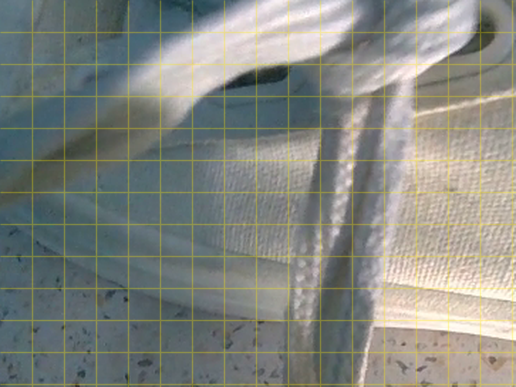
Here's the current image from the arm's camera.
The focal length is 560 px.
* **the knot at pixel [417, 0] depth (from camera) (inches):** 3
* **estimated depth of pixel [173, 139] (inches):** 4
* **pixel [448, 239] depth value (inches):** 4
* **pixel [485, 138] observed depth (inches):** 3
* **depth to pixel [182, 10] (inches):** 4
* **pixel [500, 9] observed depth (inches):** 3
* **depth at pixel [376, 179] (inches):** 3
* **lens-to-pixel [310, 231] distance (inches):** 3
